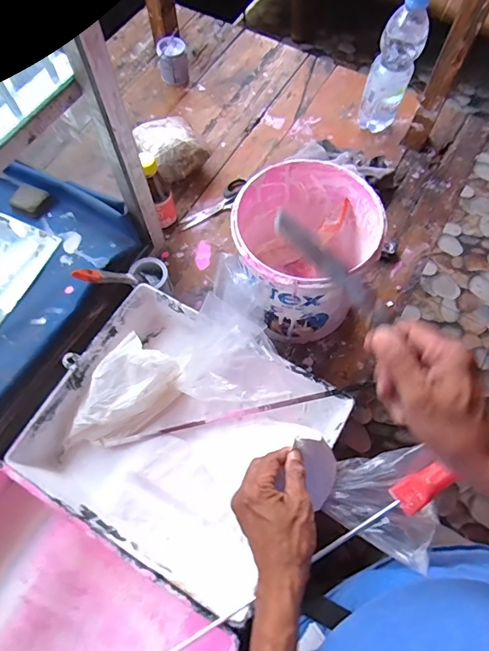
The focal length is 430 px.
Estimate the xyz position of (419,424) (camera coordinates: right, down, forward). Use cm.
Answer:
(12.2, 6.9, 29.7)

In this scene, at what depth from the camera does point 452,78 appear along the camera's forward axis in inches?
25.81

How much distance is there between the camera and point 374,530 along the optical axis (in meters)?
0.457

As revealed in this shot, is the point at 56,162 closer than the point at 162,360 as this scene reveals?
No

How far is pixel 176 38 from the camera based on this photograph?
0.834 metres

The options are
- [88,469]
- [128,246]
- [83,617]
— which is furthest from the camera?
[128,246]

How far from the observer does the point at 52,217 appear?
707mm

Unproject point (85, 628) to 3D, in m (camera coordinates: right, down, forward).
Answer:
(-0.182, 0.348, 0.489)

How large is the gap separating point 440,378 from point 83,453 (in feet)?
1.574

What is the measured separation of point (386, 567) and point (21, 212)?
2.398 feet

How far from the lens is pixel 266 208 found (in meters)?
0.605

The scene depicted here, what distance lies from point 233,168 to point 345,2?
1562 mm

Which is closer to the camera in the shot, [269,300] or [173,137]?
[269,300]

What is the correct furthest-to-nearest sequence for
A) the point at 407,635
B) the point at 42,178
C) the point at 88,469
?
the point at 42,178 > the point at 88,469 > the point at 407,635

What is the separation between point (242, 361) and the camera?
1.725ft

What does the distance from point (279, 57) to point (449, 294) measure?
1020 mm

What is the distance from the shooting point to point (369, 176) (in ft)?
2.372

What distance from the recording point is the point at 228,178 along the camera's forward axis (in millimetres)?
784

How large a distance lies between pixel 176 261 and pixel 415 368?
1.611ft

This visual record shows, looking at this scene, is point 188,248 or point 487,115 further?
point 487,115

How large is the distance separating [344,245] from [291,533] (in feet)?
1.396

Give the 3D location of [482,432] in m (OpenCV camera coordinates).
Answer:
(0.158, 0.071, 0.282)

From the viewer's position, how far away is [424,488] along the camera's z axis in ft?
1.464
